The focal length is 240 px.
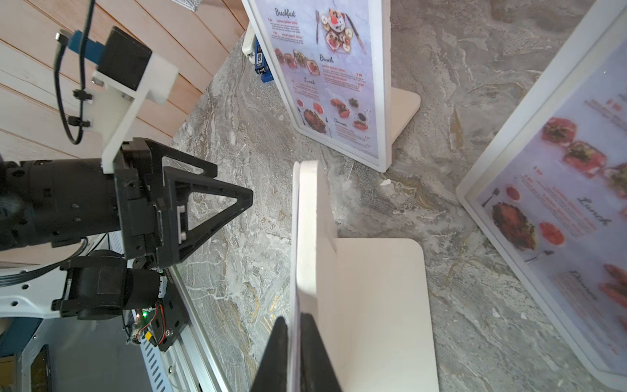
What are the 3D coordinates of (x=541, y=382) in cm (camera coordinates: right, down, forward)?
(18.7, 14.3, 21.8)

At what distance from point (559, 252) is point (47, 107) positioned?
0.774 metres

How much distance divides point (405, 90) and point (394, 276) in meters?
0.230

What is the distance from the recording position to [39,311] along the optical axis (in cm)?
27.6

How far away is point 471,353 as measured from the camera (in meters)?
0.241

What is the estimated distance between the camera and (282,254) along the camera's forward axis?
1.167 feet

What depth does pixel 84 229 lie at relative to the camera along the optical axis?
16.7cm

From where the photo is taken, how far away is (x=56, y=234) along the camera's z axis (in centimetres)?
15.8

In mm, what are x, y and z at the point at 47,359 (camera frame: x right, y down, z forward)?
(-649, 372, 553)

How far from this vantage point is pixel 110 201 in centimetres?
16.7

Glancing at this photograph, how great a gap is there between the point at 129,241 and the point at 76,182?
0.167 ft

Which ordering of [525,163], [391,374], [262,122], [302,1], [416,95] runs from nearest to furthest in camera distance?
[525,163] → [302,1] → [391,374] → [416,95] → [262,122]

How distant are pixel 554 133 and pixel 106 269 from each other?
0.488 meters

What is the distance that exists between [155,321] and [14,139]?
438mm

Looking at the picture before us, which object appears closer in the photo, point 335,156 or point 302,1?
point 302,1

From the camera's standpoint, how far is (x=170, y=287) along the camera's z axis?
1.390ft

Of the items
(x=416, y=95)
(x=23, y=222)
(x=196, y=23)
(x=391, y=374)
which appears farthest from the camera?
(x=196, y=23)

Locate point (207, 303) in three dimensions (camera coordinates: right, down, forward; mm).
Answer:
(-177, 165, 393)

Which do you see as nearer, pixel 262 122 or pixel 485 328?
pixel 485 328

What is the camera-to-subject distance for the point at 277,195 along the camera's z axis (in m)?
0.391

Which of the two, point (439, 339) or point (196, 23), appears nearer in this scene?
point (439, 339)

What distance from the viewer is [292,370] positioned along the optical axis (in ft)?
0.265

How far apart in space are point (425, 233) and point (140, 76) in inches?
11.91
